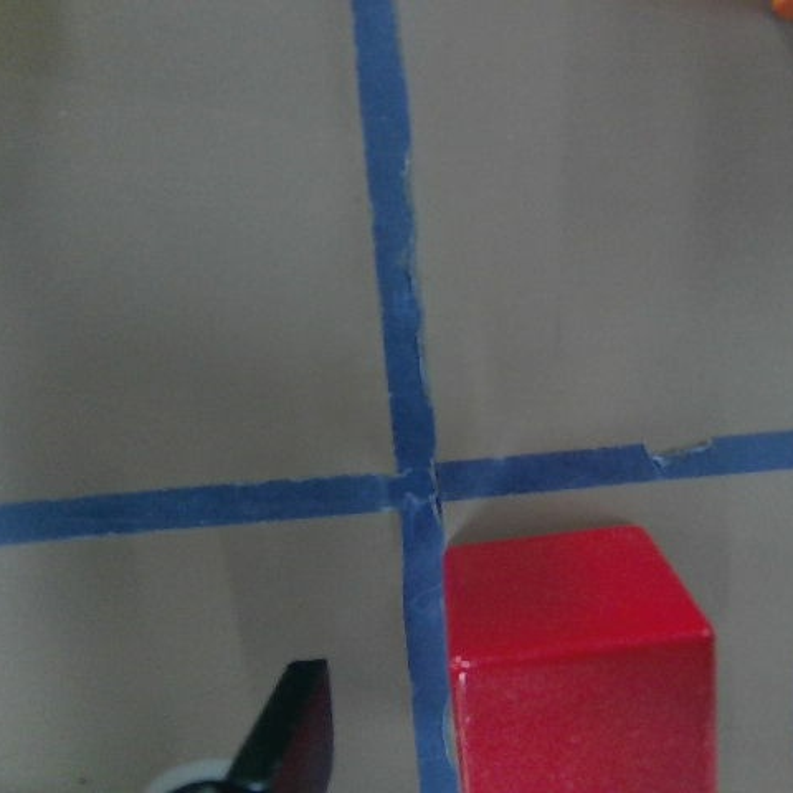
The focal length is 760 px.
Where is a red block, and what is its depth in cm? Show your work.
Pixel: (584, 645)
Endpoints: (450, 660), (712, 660)
Span in pixels = 712 - 450 = 262 px
Physical span: about 4.9 cm
Depth = focal length * physical span / span in pixels = 760 * 4.9 / 262 = 14.2 cm
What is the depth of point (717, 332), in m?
0.177
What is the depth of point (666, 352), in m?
0.177
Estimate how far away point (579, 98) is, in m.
0.163
